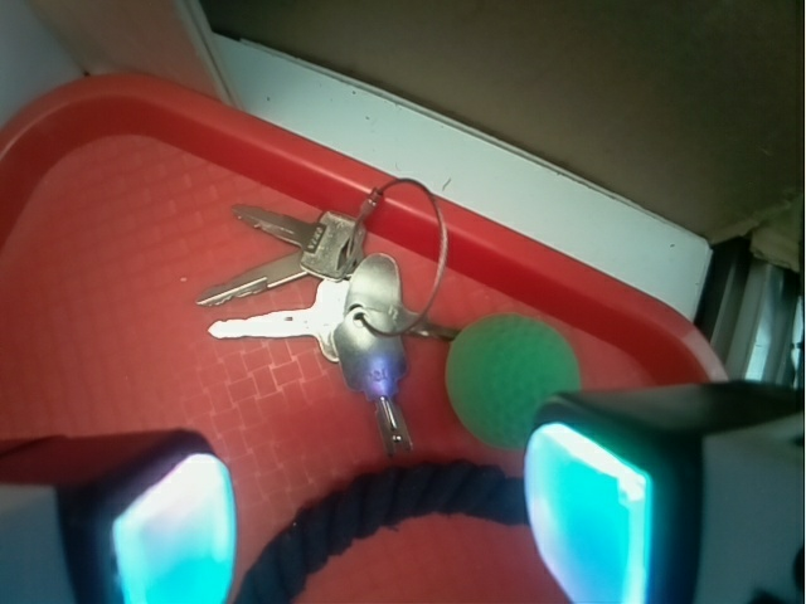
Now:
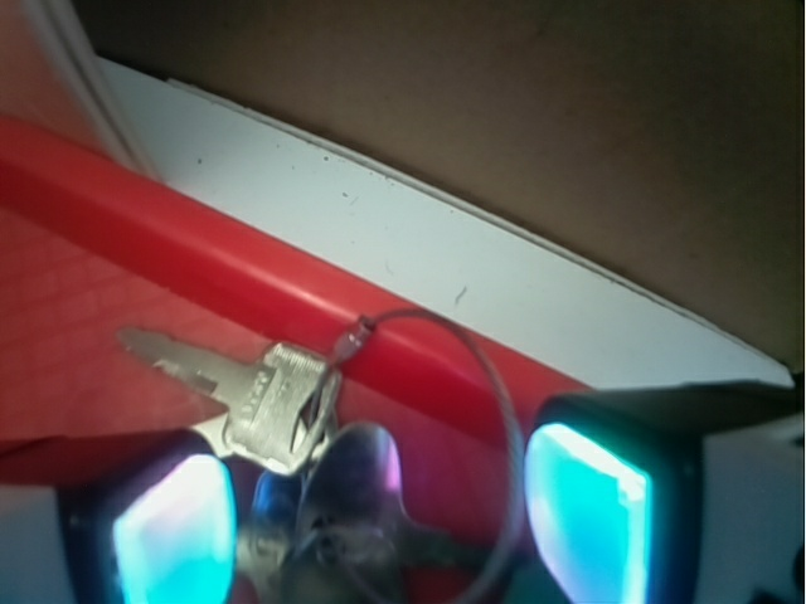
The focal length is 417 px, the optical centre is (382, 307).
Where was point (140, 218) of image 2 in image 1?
[244, 136]
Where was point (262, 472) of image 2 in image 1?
[321, 281]
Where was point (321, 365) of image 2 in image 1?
[353, 222]
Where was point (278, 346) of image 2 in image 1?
[328, 213]
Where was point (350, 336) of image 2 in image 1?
[369, 200]
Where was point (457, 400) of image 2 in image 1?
[435, 241]
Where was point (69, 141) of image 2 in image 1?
[194, 90]
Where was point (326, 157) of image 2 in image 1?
[354, 92]
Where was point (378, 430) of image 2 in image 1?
[387, 259]
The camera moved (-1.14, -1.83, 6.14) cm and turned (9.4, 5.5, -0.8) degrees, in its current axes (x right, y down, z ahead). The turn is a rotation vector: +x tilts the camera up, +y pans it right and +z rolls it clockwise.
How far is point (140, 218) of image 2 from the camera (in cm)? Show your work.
Match in image 1: (244, 136)
Lens distortion: too large to triangulate
Depth by eye ≈ 8.4 cm
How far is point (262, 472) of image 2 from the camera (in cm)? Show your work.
Match in image 1: (321, 281)
Lens distortion: small
With the camera's turn undone = (321, 281) rotated by (-9.4, -5.5, 0.8) degrees = (279, 349)
Shift in y = 349 - 472 = -123 px
Pixels from centre = 349 - 307 = 42 px
Depth = (focal length · move down - pixels from centre · move ahead) / shift = (417 · (-1.83) - 42 · 6.14) / (-123) = (-763.11 - 257.88) / (-123) = -1020.99 / (-123) = 8.3 cm
